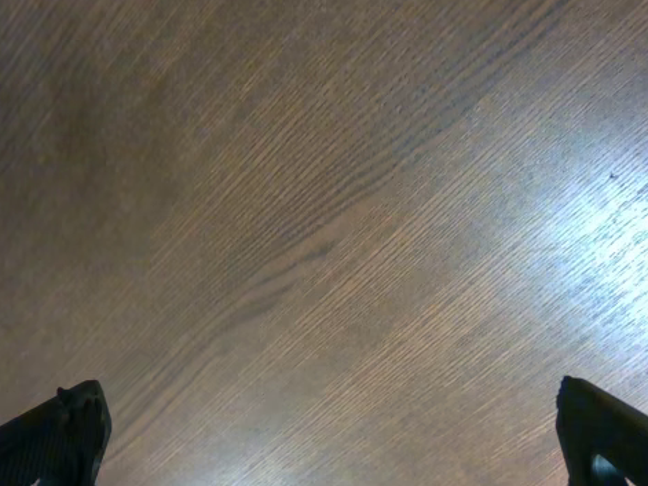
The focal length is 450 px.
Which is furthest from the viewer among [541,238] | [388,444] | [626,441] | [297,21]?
[388,444]

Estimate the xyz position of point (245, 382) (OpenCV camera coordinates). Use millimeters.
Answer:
(-51, 91, 291)

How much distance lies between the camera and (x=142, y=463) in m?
0.314

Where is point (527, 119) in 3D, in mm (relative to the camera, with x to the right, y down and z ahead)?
(108, -66, 236)

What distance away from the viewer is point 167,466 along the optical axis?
0.314 meters

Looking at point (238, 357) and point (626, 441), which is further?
point (238, 357)

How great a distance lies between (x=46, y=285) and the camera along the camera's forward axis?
28.1 cm

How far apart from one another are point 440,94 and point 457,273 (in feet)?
0.332

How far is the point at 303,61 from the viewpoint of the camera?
0.771 feet

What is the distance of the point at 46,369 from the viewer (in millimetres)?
298

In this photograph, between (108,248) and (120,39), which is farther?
(108,248)

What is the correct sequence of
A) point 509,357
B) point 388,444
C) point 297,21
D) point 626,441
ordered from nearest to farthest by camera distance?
point 626,441, point 297,21, point 509,357, point 388,444

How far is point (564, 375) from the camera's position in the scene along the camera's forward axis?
27.5 cm

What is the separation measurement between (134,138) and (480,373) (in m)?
0.251

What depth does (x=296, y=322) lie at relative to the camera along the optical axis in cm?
27.7

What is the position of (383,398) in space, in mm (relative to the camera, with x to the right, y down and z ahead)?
(38, 100, 288)

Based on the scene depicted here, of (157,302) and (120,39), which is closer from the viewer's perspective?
(120,39)

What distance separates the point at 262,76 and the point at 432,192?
11.2cm

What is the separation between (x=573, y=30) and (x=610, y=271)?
0.134m

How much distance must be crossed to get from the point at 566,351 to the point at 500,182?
0.115m

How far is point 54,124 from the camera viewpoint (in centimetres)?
25.2

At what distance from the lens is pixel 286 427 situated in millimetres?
299

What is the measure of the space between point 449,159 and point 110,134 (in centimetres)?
19.1
